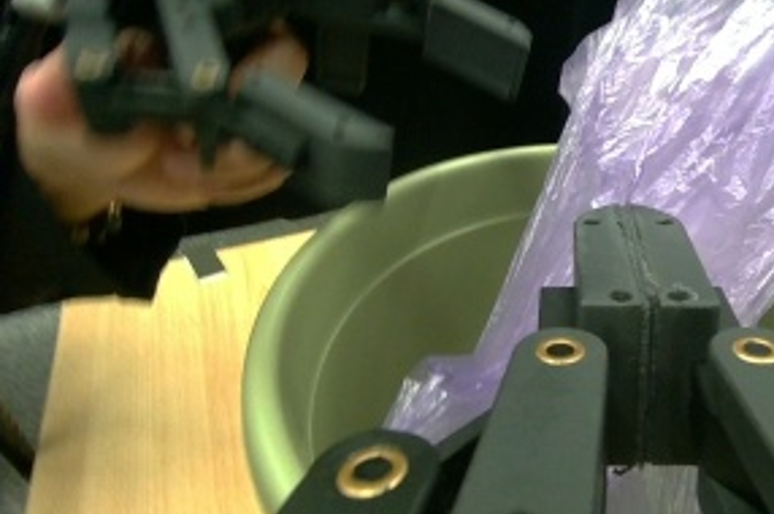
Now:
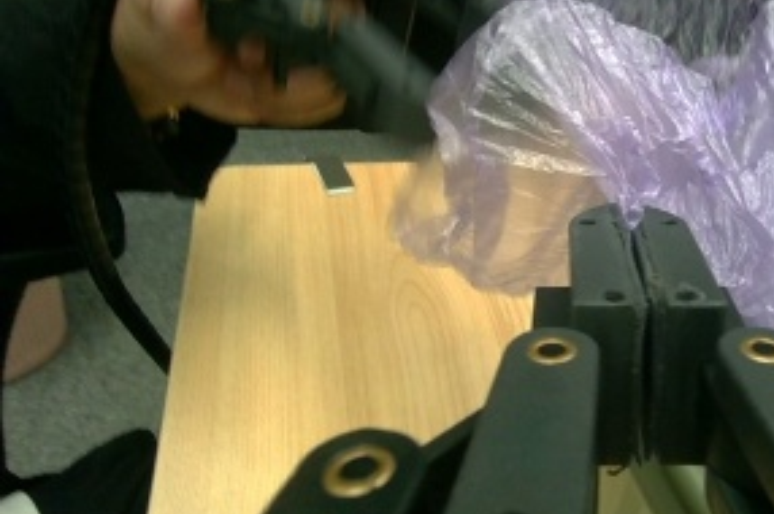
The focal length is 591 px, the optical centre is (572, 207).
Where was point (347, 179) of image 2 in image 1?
[219, 266]
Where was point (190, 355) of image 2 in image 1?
[53, 464]
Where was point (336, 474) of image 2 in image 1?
on the gripper
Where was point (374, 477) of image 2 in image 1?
on the gripper
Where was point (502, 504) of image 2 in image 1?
on the gripper
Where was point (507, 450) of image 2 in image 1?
on the gripper
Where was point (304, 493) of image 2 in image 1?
on the gripper
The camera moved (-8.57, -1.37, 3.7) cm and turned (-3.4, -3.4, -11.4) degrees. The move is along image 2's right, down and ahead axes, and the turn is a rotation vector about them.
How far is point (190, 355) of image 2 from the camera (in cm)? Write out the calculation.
In image 1: (53, 464)
Lens distortion: small
Corrected for the turn = (53, 464) rotated by (3.4, 3.4, 11.4) degrees = (87, 316)
Disparity in x = 87 - 190 = -103 px
Pixels from centre = 87 - 572 = -485 px
Depth = (focal length × move right - pixels from centre × move ahead) / disparity = (591 × (-8.57) - (-485) × 3.7) / (-103) = (-5064.87 - (-1794.5)) / (-103) = -3270.37 / (-103) = 31.8 cm
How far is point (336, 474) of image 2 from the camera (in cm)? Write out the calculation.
In image 1: it moves with the camera, so can't triangulate
Estimated depth ≈ 5.3 cm
